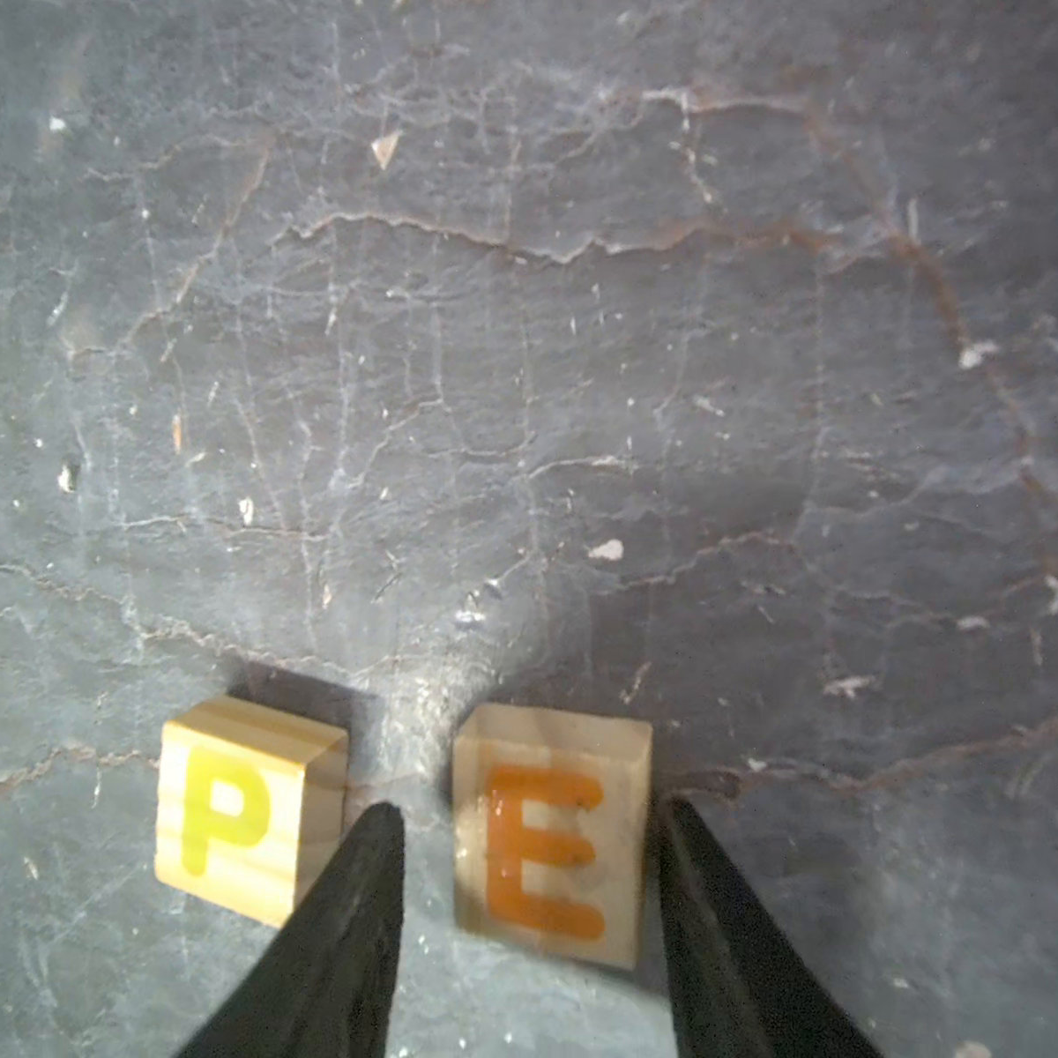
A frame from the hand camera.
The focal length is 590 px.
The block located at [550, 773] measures 2.9 cm across.
